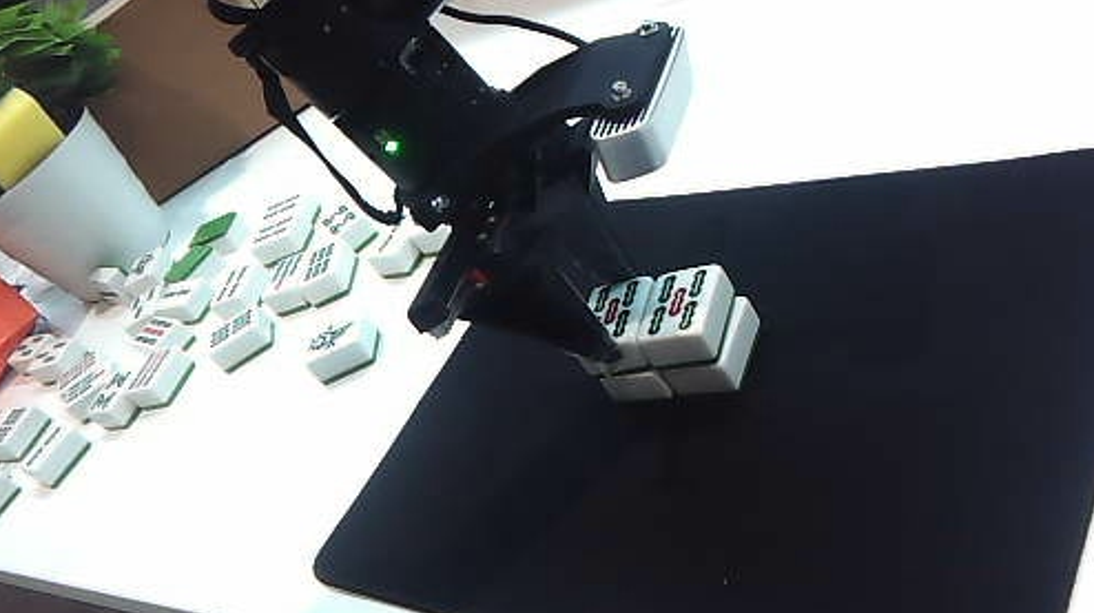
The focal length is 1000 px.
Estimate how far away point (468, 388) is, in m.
0.581
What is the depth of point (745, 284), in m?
0.513
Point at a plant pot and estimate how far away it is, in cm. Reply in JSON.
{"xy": [83, 213], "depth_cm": 94.9}
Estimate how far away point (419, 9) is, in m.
0.400
